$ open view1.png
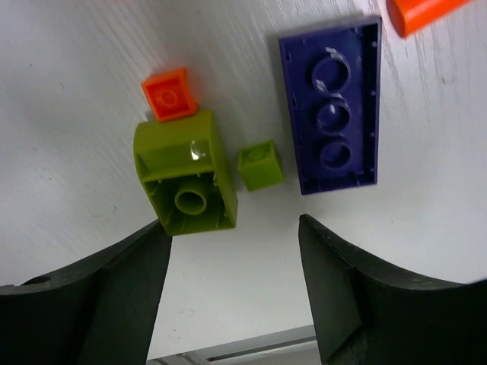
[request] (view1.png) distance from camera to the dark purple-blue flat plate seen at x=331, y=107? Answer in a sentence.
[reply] The dark purple-blue flat plate seen at x=331, y=107 lies at roughly 11 cm from the camera.
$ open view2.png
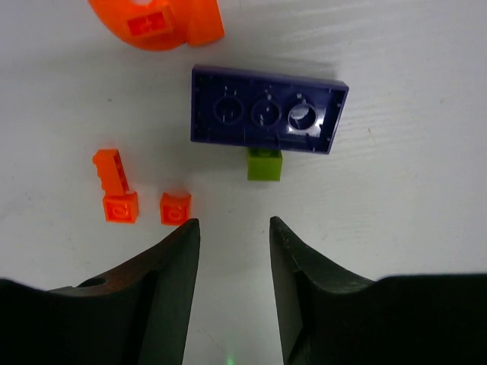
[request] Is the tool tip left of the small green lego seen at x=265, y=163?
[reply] yes
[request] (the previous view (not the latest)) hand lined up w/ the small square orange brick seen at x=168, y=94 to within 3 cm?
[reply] no
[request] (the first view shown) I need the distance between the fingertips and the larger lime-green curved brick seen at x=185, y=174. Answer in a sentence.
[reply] The larger lime-green curved brick seen at x=185, y=174 sits 4 cm from the gripper's fingertips.
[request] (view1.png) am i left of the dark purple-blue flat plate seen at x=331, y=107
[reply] yes
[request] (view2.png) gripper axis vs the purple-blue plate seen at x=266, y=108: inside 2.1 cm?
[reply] no
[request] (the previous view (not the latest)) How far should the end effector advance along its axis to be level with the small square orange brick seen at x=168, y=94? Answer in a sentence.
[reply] Along where the gripper points, the separation between its tips and the small square orange brick seen at x=168, y=94 is 2 cm.
